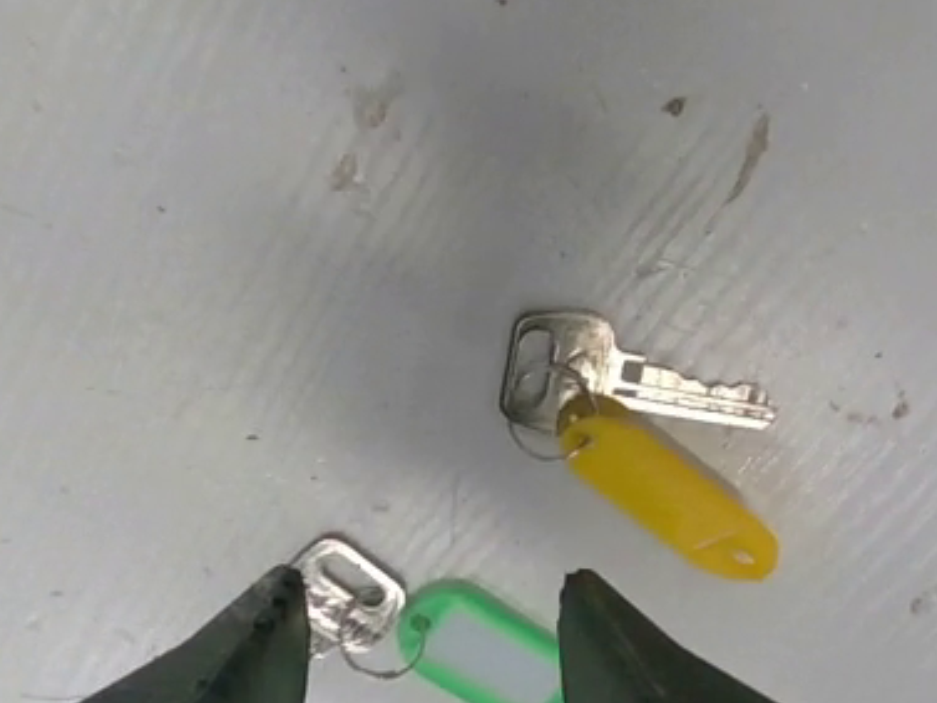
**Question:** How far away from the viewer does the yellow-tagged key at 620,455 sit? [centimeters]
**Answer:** Its depth is about 18.2 centimeters.

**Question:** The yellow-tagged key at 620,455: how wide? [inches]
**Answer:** Looks like 0.6 inches.

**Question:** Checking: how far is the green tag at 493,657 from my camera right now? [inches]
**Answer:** Somewhere near 8.2 inches.

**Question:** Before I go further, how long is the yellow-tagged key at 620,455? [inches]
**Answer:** My estimate is 2.0 inches.

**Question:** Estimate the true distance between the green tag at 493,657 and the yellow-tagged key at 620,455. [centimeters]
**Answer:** Roughly 5.5 centimeters in a straight line.

